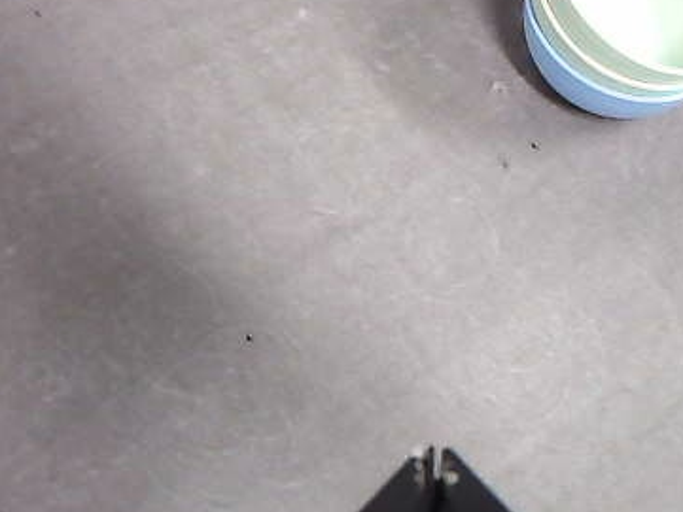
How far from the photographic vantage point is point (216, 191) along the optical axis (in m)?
0.511

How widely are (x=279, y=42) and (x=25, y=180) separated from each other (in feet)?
0.565

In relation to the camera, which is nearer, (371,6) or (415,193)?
(415,193)

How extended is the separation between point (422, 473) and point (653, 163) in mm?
469

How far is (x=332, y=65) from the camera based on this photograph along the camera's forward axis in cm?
55.2

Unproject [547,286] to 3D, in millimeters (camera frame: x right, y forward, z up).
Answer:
(122, 502, -18)

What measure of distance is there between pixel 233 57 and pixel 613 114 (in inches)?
9.45

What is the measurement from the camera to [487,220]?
0.516 meters

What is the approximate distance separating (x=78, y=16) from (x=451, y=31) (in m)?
0.230

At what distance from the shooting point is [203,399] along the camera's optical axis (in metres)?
0.462

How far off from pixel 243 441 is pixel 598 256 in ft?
0.777

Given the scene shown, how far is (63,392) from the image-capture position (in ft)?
1.508

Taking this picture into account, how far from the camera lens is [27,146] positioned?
1.688 feet

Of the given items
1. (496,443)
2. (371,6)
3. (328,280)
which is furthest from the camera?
(371,6)

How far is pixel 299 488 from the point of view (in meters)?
0.447

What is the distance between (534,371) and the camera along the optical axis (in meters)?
0.480

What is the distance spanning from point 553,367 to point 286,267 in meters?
0.164

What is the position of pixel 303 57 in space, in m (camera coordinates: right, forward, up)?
(-0.023, 0.553, 0.124)

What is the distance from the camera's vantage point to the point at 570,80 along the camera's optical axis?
0.525 m

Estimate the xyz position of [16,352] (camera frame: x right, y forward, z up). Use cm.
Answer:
(-16.8, 46.7, -5.1)

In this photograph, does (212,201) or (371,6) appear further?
(371,6)

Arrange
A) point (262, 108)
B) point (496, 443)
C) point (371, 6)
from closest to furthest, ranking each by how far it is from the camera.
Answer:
point (496, 443) → point (262, 108) → point (371, 6)

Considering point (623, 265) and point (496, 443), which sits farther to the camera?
point (623, 265)
